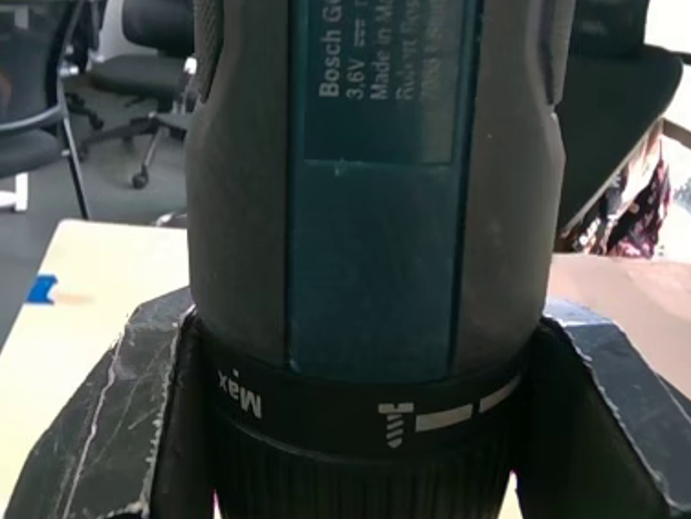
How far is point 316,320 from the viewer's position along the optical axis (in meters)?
0.067

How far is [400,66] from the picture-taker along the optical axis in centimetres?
6.0

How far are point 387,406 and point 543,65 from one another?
0.035m

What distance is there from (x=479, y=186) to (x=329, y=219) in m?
0.014

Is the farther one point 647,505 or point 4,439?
point 4,439

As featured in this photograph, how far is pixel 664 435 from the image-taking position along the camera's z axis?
2.54 inches

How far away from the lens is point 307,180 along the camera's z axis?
63 millimetres

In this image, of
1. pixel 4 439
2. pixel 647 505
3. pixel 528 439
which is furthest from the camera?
pixel 4 439

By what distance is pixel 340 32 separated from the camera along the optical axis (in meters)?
0.059

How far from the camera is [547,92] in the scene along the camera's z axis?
6.5 centimetres

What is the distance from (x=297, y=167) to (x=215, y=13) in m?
0.016

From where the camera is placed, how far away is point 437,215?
0.064 m

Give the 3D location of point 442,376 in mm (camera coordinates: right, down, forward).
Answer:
(9, 11, 70)

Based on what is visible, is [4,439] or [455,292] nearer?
[455,292]

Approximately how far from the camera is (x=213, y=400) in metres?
0.078

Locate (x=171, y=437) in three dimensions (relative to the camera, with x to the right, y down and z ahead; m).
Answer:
(-0.015, 0.016, 0.064)

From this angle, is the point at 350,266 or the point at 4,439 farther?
the point at 4,439

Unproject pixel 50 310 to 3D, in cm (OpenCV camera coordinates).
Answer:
(-21.2, 3.7, 50.8)

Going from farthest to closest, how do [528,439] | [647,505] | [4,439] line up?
[4,439] > [528,439] > [647,505]

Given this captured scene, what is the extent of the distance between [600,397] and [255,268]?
34mm

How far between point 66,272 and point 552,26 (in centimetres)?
54.8

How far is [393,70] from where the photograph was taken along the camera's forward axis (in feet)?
0.197
